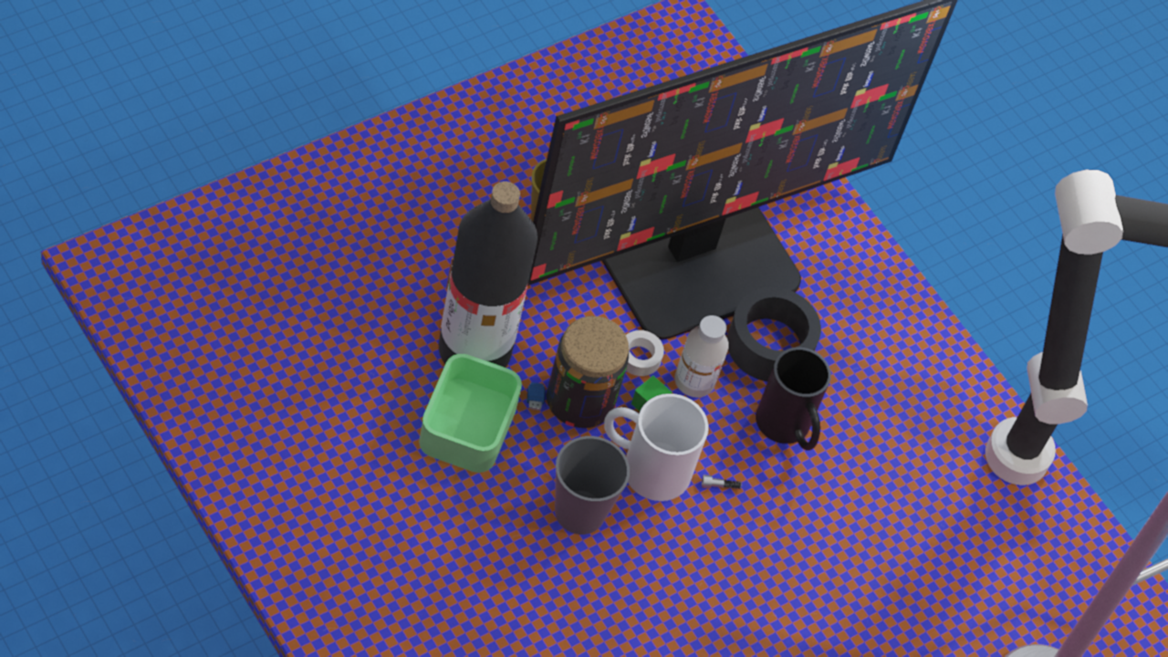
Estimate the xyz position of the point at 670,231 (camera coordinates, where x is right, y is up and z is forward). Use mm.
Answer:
(102, 115, 2949)

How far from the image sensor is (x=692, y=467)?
283.3 cm

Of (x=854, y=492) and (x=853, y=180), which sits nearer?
(x=854, y=492)

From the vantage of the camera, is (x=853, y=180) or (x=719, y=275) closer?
(x=719, y=275)

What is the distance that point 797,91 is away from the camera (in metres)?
2.820

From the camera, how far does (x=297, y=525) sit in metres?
2.787

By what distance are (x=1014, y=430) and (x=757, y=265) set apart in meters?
0.378

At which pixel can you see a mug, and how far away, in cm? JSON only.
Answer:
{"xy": [794, 398], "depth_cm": 285.5}

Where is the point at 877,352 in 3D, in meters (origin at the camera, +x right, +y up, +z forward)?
(0.355, -0.029, 3.028)

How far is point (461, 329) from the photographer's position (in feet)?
9.352

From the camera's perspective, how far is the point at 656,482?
9.307ft

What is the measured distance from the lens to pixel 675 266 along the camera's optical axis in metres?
3.042

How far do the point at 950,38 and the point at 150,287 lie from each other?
182.5 cm

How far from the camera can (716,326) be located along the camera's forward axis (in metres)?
2.874

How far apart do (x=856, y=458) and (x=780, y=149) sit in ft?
1.229

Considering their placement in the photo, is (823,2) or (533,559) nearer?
(533,559)

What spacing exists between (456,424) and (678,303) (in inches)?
12.74

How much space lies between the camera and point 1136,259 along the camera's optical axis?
407.9 cm
